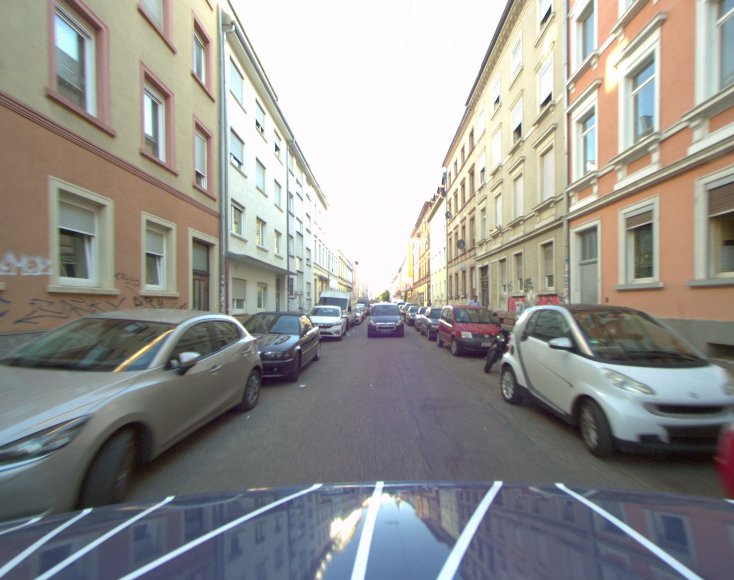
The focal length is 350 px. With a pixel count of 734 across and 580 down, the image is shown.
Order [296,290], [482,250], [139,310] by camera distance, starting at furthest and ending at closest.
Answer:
[296,290] → [482,250] → [139,310]

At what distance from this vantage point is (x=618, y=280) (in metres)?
8.93

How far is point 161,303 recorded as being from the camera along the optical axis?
918 cm

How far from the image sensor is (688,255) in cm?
686

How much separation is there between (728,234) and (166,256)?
41.5 feet

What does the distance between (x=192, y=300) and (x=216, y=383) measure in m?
7.84

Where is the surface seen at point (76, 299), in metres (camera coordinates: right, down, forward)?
(-5.29, 0.18, 6.62)

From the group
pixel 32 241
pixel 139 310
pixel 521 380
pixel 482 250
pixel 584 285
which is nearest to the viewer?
pixel 521 380

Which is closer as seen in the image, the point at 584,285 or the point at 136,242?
the point at 136,242

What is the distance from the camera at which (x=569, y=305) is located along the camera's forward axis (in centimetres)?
1121

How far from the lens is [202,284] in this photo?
1165 centimetres

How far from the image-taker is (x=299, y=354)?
735 cm

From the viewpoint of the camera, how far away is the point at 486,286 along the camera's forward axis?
2113 centimetres

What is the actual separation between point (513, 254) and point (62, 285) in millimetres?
15803

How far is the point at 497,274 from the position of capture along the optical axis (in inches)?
732

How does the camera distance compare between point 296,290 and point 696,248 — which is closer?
point 696,248

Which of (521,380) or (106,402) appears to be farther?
(521,380)

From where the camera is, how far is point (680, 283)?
704 cm

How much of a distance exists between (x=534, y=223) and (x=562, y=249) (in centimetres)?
257

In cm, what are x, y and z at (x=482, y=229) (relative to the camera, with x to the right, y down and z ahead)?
(725, -372, 2171)

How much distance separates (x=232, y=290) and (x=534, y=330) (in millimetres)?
11464

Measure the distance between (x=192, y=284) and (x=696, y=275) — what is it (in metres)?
12.6

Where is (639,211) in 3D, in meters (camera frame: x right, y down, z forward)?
(6.55, -1.86, 8.23)
